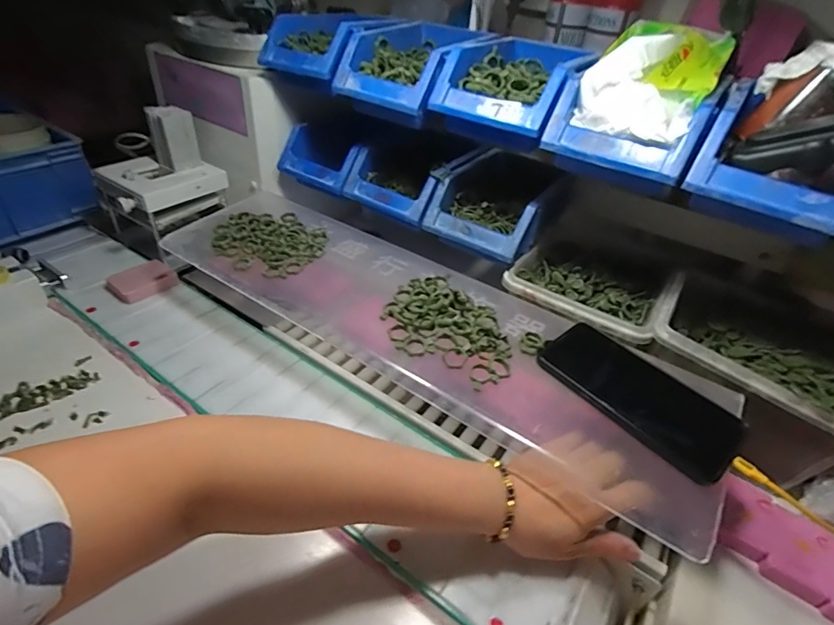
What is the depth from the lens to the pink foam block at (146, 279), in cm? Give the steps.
Edge pixels: (111, 294), (173, 270)
Real size across the view ≈ 8.8 cm
Size in pixels = √((173 - 111)² + (294 - 270)²) = 66 px
Focal length ≈ 450 px
Depth = focal length × real size / size in pixels = 450 × 8.8 / 66 = 60.0 cm
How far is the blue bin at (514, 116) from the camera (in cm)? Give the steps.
Edge pixels: (427, 109), (592, 55)
Real size across the view ≈ 19.1 cm
Size in pixels = √((592 - 427)² + (109 - 55)²) = 174 px
Depth = focal length × real size / size in pixels = 450 × 19.1 / 174 = 49.4 cm
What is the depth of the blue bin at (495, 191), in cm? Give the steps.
Edge pixels: (440, 181), (543, 221)
Real size across the view ≈ 14.3 cm
Size in pixels = √((543 - 440)² + (221 - 181)²) = 110 px
Depth = focal length × real size / size in pixels = 450 × 14.3 / 110 = 58.5 cm
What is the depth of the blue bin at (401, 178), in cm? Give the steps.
Edge pixels: (343, 194), (475, 147)
Real size across the view ≈ 19.3 cm
Size in pixels = √((475 - 343)² + (194 - 147)²) = 140 px
Depth = focal length × real size / size in pixels = 450 × 19.3 / 140 = 62.0 cm
